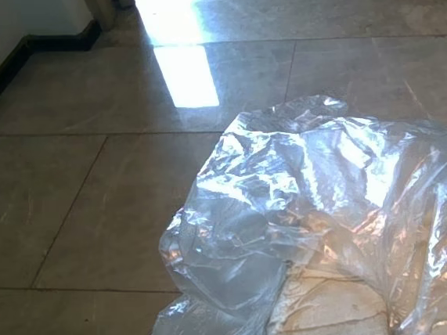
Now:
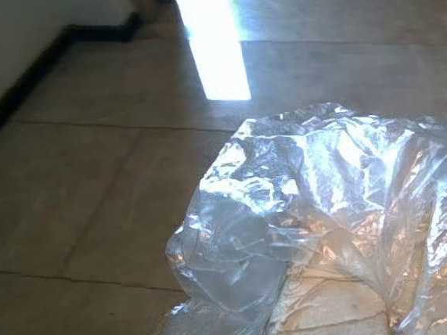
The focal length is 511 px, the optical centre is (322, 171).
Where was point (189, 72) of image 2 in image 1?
[153, 76]
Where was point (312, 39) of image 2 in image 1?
[274, 38]
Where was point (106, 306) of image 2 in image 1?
[81, 312]
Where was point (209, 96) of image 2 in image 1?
[174, 99]
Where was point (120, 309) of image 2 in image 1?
[95, 314]
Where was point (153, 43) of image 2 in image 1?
[114, 50]
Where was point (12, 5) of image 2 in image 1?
out of view
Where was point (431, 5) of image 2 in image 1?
out of view
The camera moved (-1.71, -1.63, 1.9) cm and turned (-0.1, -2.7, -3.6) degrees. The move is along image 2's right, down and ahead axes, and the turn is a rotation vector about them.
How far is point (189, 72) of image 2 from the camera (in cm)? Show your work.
Same point in image 1: (153, 76)
Lens distortion: small
Without the rotation = (153, 76) rotated by (0.1, 2.7, 3.6) degrees = (185, 67)
Parallax in y = 67 − 72 = -5 px, too small to triangulate
Depth by eye ≈ 133.9 cm
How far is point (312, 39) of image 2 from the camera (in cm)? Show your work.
Same point in image 1: (274, 38)
Lens distortion: small
Without the rotation = (274, 38) rotated by (0.1, 2.7, 3.6) degrees = (307, 35)
Parallax in x = 307 − 312 = -5 px, too small to triangulate
Depth by eye ≈ 139.9 cm
